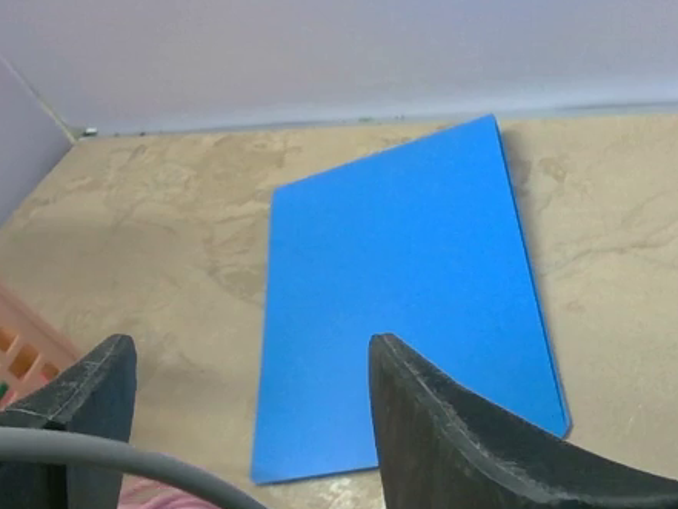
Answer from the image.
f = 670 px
In camera coordinates, point (62, 113) has a depth of 83.1 centimeters.
Between point (358, 455) and point (646, 145), the lens is nearest to point (358, 455).
Point (472, 162) appears at a camera distance of 42.4 centimeters.
The distance separating point (509, 283) and point (472, 162) is roughly 9.6 centimeters.
The camera is separated from point (403, 117) by 54.8 centimeters.
The distance between the lens and point (509, 283) is 36.0 centimeters.
Point (345, 491) sits 32.4 centimeters from the camera.
